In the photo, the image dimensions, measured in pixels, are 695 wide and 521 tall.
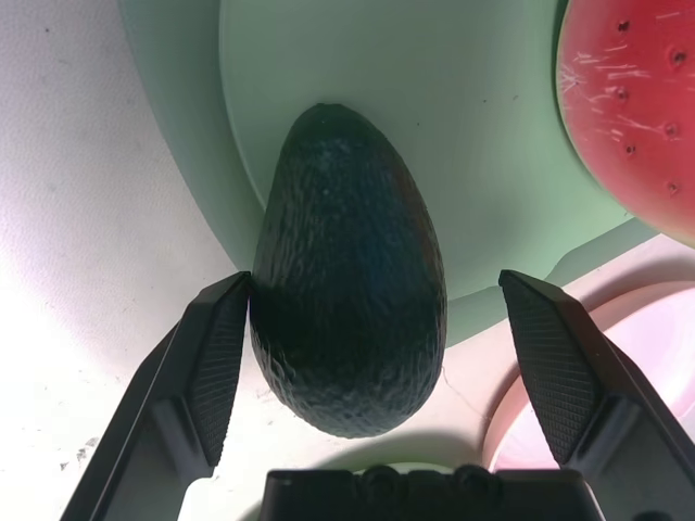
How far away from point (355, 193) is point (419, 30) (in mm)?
60

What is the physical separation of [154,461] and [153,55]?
9.7 centimetres

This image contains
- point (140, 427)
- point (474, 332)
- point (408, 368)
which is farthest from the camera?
point (474, 332)

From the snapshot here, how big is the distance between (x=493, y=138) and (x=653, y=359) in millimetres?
206

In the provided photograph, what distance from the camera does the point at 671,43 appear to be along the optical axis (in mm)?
111

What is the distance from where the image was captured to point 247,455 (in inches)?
7.62

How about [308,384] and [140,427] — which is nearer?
[140,427]

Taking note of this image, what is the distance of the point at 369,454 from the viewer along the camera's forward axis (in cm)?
22.1

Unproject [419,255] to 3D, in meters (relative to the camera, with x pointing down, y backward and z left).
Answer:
(-0.001, -0.108, -0.020)

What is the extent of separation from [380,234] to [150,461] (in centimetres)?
6.7

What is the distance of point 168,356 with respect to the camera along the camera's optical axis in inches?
3.38

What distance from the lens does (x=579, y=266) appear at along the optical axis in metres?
0.201

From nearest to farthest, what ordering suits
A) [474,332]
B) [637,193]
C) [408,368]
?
[408,368] < [637,193] < [474,332]

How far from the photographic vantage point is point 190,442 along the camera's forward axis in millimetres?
84

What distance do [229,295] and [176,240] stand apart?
0.132 ft

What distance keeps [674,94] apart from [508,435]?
0.188 m

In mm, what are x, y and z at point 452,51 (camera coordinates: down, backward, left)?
(-65, -133, -35)

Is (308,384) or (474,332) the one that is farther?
(474,332)

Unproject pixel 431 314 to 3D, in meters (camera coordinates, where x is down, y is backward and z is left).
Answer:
(0.014, -0.107, -0.023)

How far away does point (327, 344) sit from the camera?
10.4 cm

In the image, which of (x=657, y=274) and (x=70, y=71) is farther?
(x=657, y=274)

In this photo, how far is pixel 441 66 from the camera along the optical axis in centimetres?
13.4

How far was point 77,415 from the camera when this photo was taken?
15.5 cm
